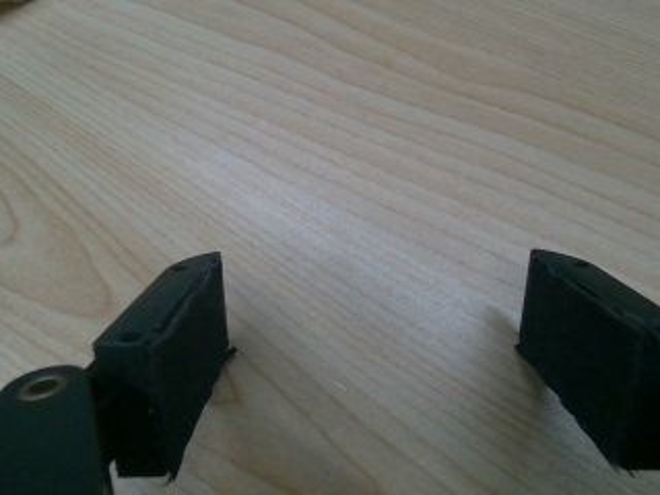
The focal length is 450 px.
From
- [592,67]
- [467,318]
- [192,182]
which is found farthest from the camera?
[592,67]

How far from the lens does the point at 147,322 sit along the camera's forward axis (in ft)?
0.211

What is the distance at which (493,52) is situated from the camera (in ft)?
0.514

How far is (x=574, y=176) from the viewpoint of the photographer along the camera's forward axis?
129 mm

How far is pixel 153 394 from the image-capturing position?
0.061 meters

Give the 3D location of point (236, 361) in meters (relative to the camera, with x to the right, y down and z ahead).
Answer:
(-0.021, 0.026, 0.103)

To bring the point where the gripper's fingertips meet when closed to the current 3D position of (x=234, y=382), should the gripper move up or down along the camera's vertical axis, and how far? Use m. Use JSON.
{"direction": "down", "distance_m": 0.024}

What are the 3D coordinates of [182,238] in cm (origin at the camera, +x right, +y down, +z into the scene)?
(-3.9, -0.2, 12.0)

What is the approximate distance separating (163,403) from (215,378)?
1.31 inches

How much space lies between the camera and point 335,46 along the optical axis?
0.523ft

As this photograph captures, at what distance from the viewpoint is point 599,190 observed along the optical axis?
0.414 ft

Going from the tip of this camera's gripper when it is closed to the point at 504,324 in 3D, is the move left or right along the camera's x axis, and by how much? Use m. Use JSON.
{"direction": "right", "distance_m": 0.031}

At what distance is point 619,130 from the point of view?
0.451 ft

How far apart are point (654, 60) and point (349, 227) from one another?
12.8 centimetres

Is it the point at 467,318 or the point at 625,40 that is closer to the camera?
the point at 467,318

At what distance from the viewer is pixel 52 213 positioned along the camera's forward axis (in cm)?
12.4

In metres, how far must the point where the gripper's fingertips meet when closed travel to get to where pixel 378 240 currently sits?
0.011

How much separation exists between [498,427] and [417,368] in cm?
2.1

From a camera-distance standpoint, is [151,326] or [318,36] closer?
[151,326]

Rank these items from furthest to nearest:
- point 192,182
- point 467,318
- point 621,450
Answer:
point 192,182 > point 467,318 > point 621,450

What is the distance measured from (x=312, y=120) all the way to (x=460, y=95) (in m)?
0.050

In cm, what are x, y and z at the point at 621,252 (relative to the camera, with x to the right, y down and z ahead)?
(7.7, 0.1, 11.6)

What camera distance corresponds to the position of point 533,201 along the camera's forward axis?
0.408 feet

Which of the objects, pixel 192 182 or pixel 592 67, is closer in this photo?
pixel 192 182

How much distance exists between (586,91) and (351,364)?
120 mm

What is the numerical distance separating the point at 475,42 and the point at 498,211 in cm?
7.4

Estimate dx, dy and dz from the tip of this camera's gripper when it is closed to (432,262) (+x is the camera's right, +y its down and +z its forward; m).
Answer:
(0.016, -0.002, 0.003)
